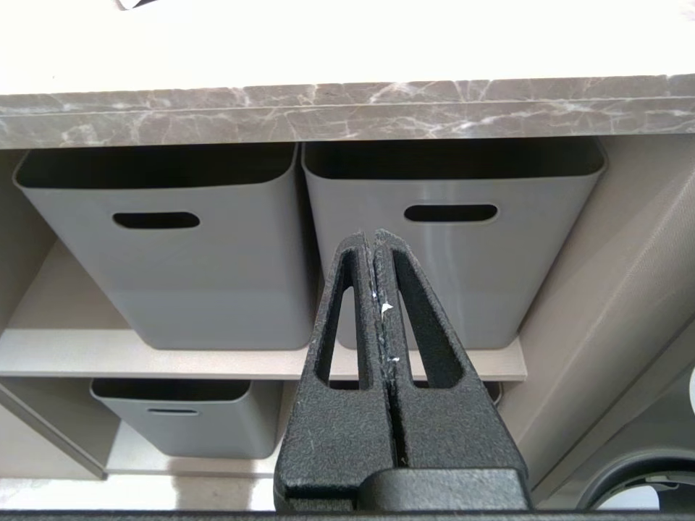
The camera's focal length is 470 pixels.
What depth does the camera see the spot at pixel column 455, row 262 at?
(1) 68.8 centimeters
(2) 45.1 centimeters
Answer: 2
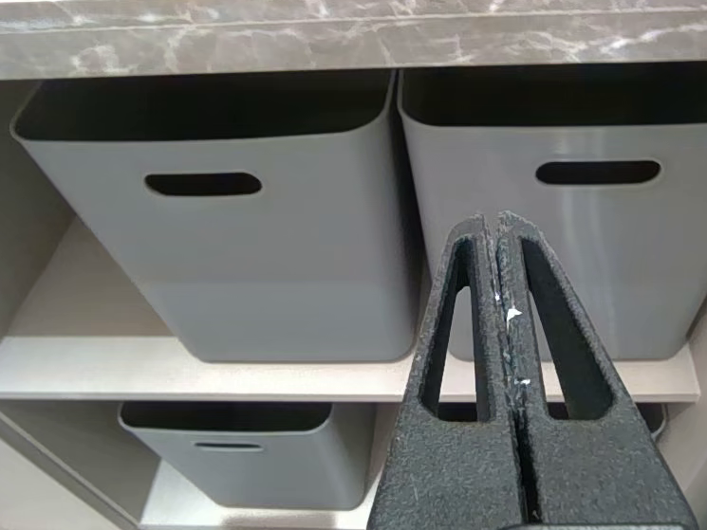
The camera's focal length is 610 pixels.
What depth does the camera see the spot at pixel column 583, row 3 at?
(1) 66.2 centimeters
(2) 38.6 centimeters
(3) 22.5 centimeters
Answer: 3
